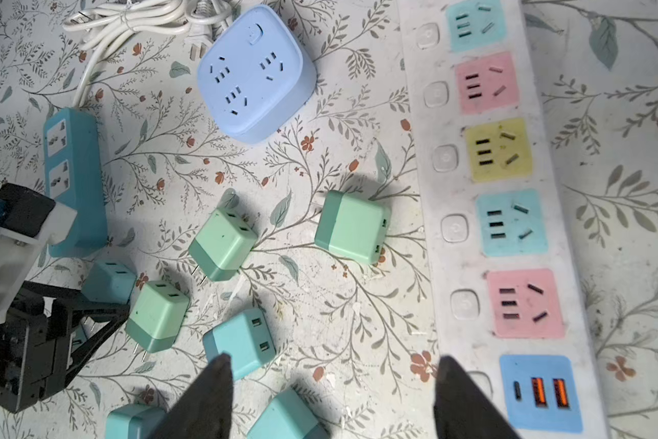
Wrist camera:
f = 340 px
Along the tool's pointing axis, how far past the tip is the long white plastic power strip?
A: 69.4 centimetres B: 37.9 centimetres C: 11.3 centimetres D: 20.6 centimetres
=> C
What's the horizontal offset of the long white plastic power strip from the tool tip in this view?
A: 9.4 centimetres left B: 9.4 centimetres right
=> B
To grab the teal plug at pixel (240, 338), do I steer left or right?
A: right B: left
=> B
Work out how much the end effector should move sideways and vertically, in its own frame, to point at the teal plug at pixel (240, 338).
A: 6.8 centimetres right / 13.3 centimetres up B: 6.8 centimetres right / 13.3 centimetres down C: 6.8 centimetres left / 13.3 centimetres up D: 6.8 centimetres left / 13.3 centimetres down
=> D
